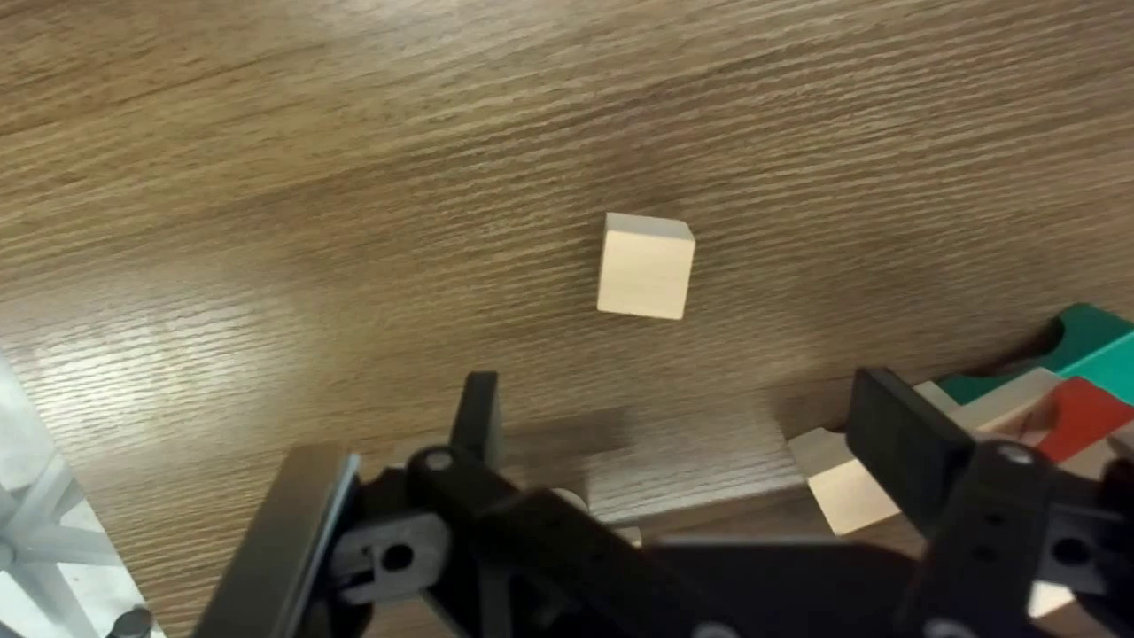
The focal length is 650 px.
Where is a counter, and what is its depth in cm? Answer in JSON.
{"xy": [372, 221], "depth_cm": 25.7}
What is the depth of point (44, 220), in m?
0.269
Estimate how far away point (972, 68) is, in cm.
22.5
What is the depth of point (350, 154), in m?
0.249
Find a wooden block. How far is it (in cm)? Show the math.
Position in the image: (646, 275)
Edges: (641, 315), (652, 217)
Apparent size = √((652 - 641)² + (315 - 217)²) = 99 px
Physical size ≈ 3.6 cm
Distance = focal length × physical size / apparent size = 650 × 3.6 / 99 = 23.6 cm
